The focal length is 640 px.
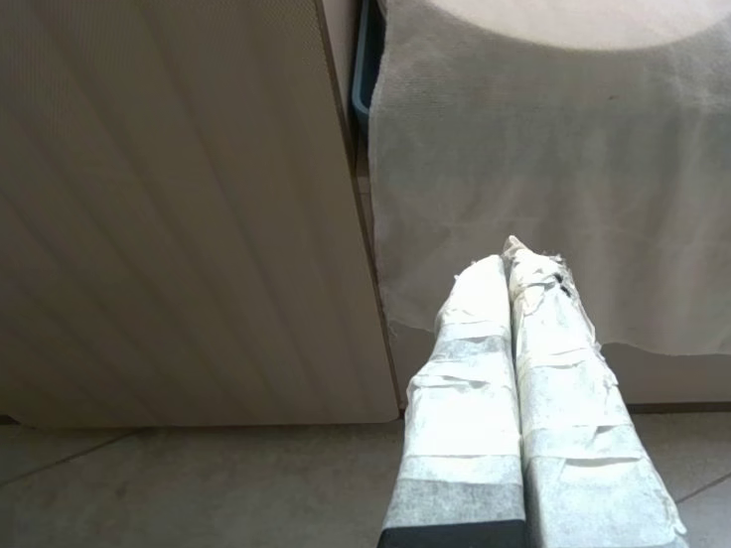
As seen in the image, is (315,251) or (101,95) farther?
(315,251)

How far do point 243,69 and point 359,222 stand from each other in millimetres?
123

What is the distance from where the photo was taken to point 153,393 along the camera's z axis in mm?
642

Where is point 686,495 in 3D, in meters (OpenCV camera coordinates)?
(0.340, 0.236, 0.622)

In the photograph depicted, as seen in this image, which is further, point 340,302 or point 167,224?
point 340,302

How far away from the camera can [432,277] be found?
45.6cm

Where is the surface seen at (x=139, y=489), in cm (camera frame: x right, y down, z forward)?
(-24.5, 23.8, 72.1)

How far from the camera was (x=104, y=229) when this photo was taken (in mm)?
431

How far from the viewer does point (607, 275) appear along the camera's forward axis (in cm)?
44.0

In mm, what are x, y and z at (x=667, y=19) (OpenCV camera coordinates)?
(166, -141, 336)

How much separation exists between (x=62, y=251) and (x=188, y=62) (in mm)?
200

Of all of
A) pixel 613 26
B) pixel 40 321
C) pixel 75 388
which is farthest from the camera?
pixel 75 388

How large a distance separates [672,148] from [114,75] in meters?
0.296

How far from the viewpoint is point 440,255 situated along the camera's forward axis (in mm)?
434

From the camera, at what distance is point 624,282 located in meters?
0.444

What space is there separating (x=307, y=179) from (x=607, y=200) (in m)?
0.183

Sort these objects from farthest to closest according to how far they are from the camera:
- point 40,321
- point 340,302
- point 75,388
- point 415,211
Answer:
point 75,388 → point 40,321 → point 340,302 → point 415,211

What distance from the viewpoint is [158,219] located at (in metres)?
0.419

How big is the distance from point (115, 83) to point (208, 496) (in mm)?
502

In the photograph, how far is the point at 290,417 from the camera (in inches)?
26.78

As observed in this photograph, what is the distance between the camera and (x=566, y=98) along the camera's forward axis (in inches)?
13.33

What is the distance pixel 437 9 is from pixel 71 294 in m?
0.336

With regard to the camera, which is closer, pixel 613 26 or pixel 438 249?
pixel 613 26
